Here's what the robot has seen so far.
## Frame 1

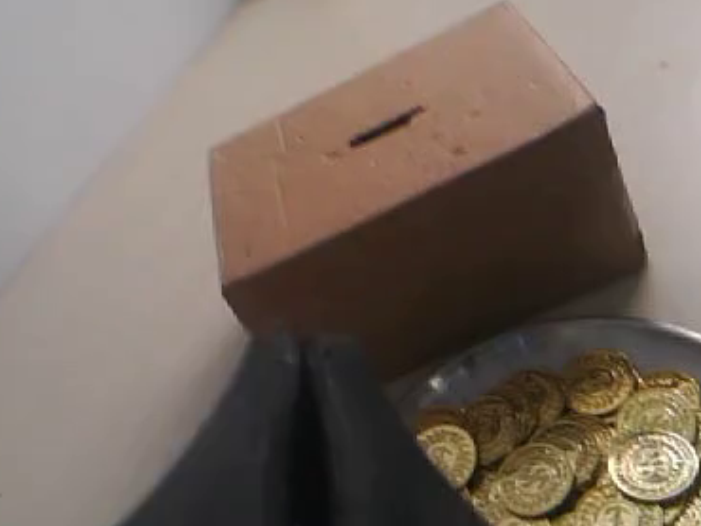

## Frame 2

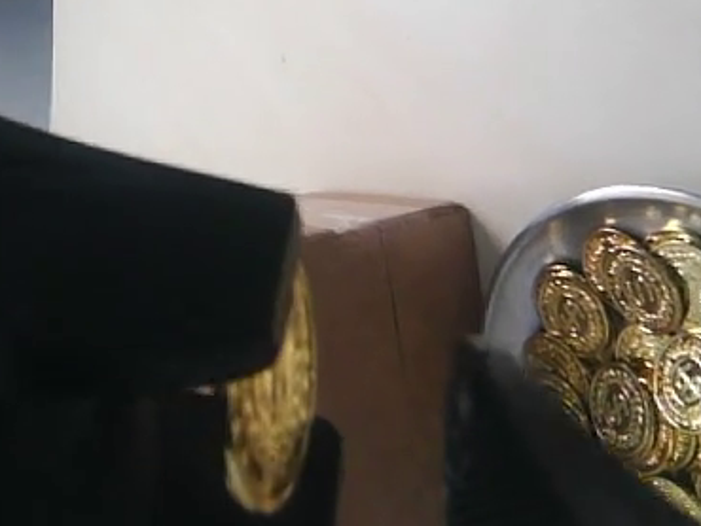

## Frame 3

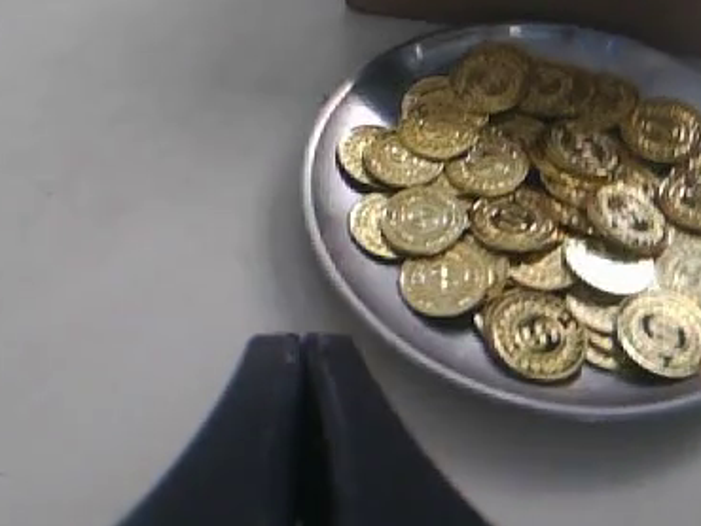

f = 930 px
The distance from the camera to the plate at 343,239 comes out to 36.4 cm.
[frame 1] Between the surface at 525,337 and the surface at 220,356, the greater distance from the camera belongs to the surface at 220,356.
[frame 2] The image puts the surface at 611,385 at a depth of 37.3 cm.
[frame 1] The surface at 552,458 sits 41.8 cm from the camera.
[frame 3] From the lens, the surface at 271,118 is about 41.3 cm away.
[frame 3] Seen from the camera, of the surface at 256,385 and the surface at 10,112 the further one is the surface at 10,112.
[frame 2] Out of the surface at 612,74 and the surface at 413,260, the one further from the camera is the surface at 413,260.
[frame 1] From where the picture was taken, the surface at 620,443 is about 41.0 cm away.
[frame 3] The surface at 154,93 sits 42.1 cm from the camera.
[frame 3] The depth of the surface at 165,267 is 36.2 cm.
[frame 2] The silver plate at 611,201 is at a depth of 34.4 cm.
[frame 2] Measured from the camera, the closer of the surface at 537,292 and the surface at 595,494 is the surface at 595,494.
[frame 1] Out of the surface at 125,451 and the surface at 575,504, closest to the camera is the surface at 575,504.
